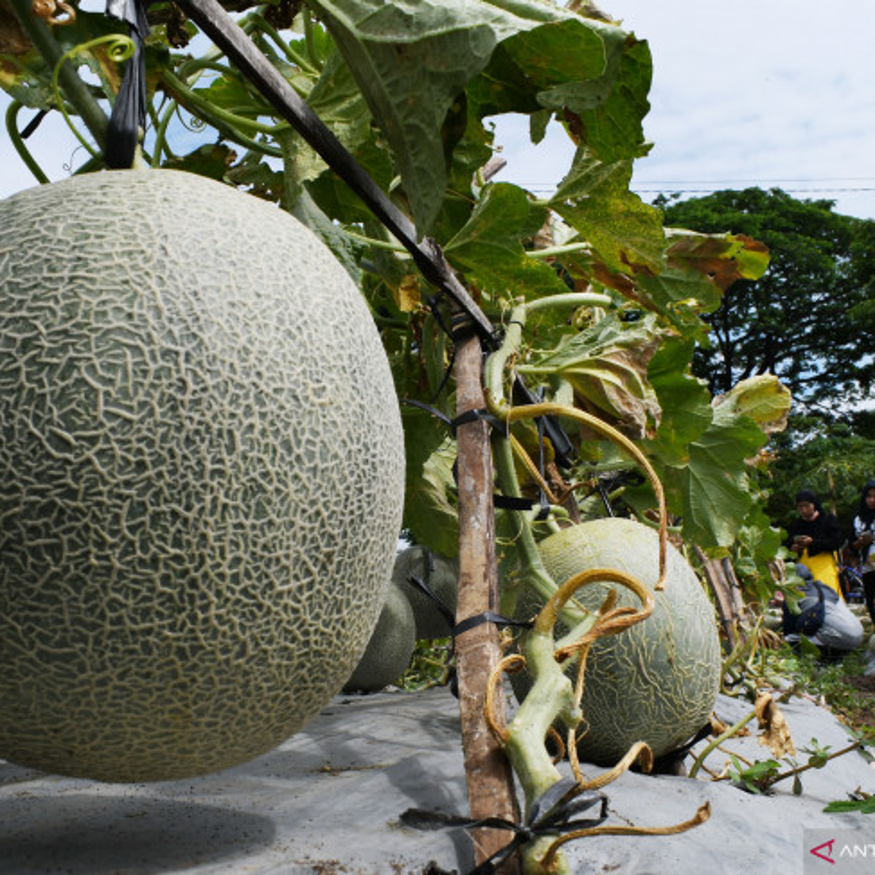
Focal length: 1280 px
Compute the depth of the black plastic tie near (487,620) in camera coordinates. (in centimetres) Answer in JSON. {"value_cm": 46.8}
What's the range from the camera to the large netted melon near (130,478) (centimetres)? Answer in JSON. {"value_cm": 36.8}
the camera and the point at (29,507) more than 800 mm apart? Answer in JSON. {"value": false}
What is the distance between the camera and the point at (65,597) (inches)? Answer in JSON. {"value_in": 14.4}
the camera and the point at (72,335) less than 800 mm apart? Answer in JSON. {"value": true}
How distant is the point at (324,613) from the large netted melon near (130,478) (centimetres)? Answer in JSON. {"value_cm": 7.4}
